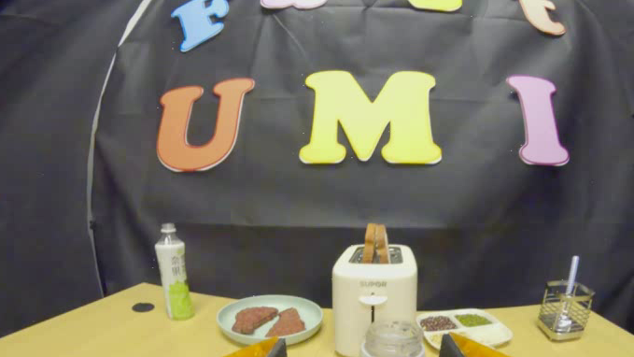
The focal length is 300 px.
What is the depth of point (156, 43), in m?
0.69
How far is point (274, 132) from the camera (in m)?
0.70
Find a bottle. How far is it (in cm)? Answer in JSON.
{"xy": [169, 247], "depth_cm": 48.0}
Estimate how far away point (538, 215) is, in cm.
66.9
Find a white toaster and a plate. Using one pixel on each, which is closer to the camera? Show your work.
White toaster: pixel (373, 284), depth ≈ 40.4 cm
Plate: pixel (260, 301), depth ≈ 58.8 cm
Depths: 40.4 < 58.8
Answer: white toaster
